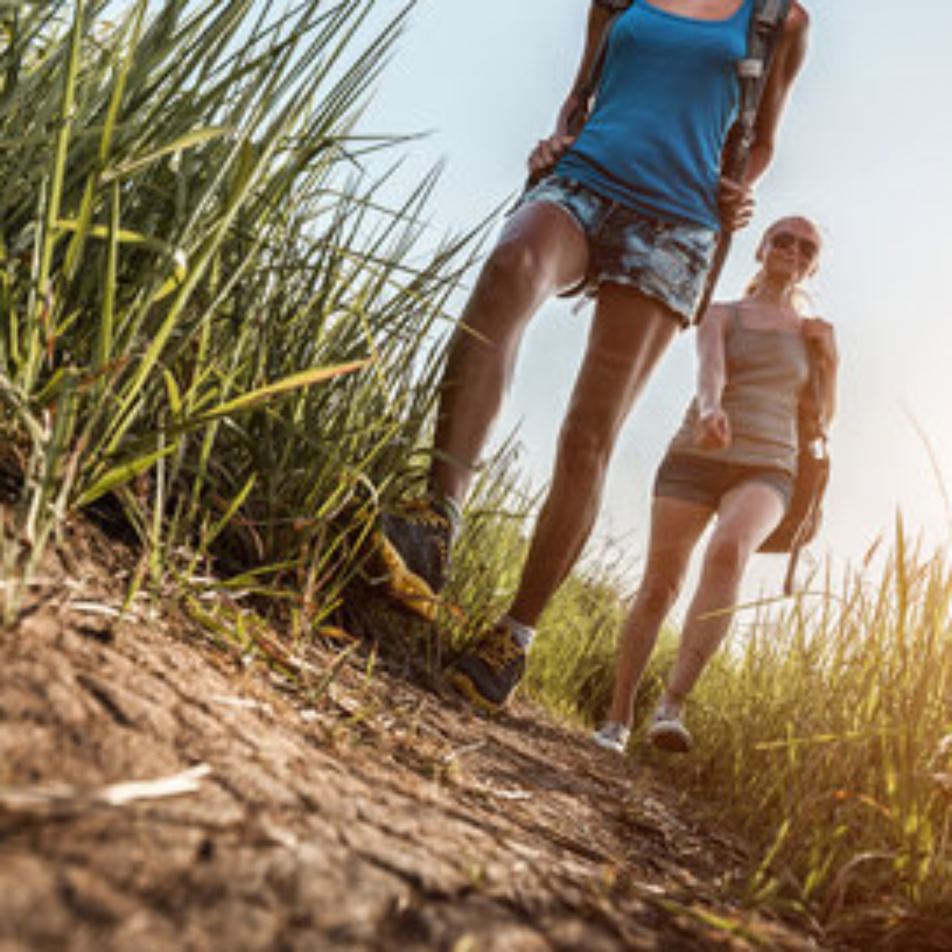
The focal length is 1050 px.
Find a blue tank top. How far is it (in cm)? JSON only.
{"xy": [663, 110], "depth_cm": 208.3}
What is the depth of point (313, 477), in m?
1.425
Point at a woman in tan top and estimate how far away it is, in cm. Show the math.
Pixel: (722, 470)
Edge pixels: (617, 750), (806, 225)
Apparent size = sqrt((806 - 617)^2 + (750 - 225)^2) = 558 px
Actual size: about 145.1 cm
Depth = focal length * actual size / apparent size = 1050 * 145.1 / 558 = 273.0 cm
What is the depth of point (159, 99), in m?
1.143
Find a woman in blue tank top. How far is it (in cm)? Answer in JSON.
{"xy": [614, 229], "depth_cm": 200.0}
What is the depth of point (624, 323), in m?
1.991
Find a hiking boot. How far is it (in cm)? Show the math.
Pixel: (414, 554)
Edge pixels: (407, 603), (421, 502)
Apparent size = sqrt((421 - 407)^2 + (603 - 502)^2) = 102 px
Actual size: about 15.7 cm
Depth = focal length * actual size / apparent size = 1050 * 15.7 / 102 = 161.6 cm
